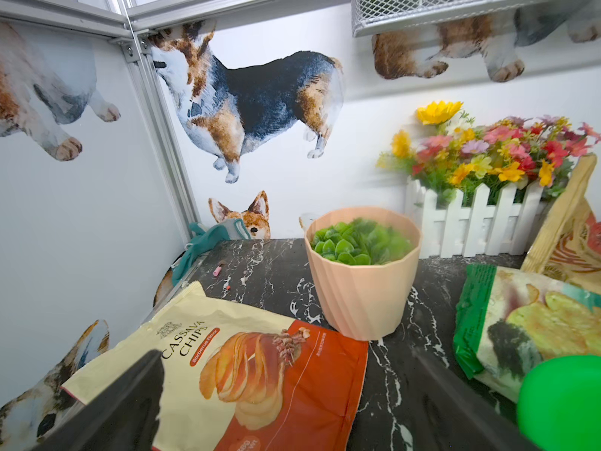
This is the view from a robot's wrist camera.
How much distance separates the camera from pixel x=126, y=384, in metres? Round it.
roughly 0.07 m

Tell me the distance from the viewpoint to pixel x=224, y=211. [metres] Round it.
roughly 0.59 m

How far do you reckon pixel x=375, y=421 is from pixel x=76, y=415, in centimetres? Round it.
roughly 27 cm

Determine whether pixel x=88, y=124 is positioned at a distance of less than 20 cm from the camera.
nope

